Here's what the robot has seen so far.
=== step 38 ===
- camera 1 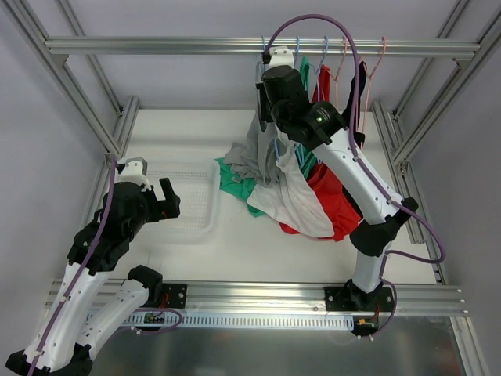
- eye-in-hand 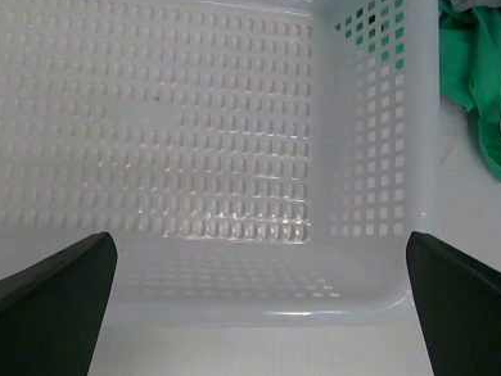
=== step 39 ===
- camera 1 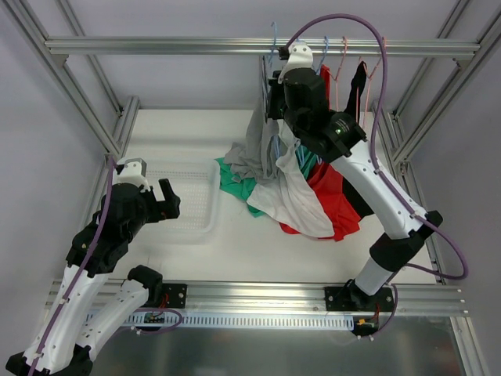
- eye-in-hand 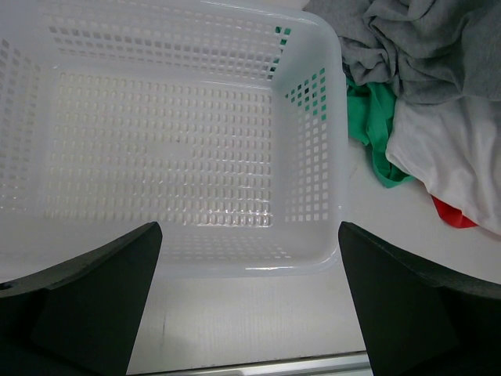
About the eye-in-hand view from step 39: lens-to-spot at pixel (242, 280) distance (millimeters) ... 370
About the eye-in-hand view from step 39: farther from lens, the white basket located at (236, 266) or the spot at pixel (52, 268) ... white basket located at (236, 266)
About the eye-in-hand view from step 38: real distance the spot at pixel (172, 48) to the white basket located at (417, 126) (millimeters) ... 190
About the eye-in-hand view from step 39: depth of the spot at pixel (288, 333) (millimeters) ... 373
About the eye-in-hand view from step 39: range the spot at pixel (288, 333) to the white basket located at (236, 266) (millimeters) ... 163
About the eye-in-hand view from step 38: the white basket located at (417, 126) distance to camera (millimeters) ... 297
